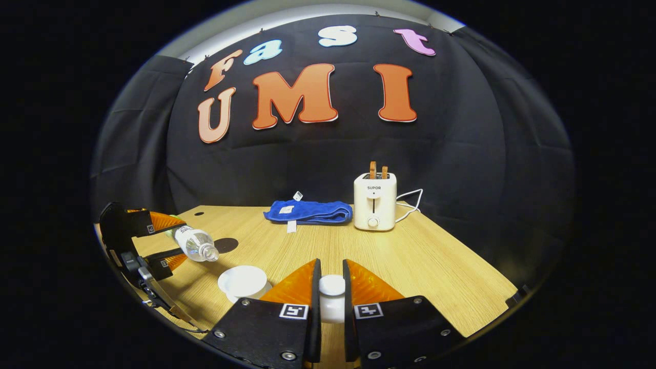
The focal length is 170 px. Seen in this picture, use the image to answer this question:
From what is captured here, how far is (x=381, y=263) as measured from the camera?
0.973 feet

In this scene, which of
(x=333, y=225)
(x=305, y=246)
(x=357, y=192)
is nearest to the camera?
(x=305, y=246)

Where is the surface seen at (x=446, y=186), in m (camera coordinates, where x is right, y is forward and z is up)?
(0.491, 0.557, 0.012)

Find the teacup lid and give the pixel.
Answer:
[332, 292]

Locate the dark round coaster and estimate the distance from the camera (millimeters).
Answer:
[226, 245], 380 millimeters

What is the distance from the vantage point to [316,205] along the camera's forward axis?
0.62 m

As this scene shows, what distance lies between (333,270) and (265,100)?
0.72 meters

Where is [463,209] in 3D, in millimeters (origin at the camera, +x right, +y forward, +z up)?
(589, 529, -102)

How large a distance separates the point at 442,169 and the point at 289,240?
63.7 cm

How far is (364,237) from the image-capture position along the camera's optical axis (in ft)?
1.38

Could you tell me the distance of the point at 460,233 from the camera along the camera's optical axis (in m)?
0.53

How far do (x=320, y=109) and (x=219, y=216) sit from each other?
2.184 ft

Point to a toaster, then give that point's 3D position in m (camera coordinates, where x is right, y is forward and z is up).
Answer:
(374, 201), at (0.123, 0.422, -0.039)

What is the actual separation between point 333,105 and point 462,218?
2.496 feet

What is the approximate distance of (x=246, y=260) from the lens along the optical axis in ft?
1.06

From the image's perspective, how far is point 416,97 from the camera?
0.47m

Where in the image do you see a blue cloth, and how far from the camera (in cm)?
[308,212], 56.9 cm

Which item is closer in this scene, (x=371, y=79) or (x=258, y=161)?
(x=371, y=79)

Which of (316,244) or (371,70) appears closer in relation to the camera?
(316,244)

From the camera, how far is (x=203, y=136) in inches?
24.56

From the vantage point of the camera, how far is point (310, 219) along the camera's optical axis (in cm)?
54.1
